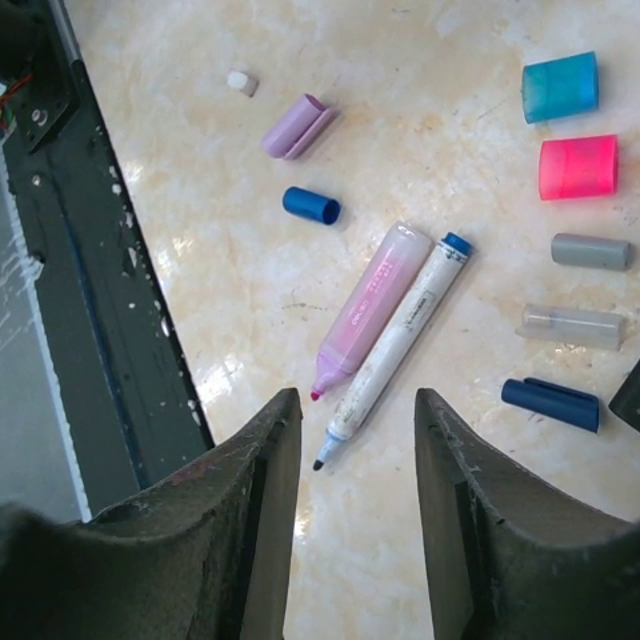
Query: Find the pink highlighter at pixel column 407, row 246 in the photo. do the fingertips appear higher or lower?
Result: Lower.
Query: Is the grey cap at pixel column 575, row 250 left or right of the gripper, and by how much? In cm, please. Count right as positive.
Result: +8.9
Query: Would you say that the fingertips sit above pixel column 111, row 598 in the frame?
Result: Yes.
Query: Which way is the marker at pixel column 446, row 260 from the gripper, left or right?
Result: right
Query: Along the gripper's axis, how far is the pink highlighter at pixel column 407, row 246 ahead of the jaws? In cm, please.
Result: 13.1
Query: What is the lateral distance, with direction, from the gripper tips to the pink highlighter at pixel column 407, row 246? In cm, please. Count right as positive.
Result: +2.1
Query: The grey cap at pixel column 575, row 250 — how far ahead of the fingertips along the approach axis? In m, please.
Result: 0.100
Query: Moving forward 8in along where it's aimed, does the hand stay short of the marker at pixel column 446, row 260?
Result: No.
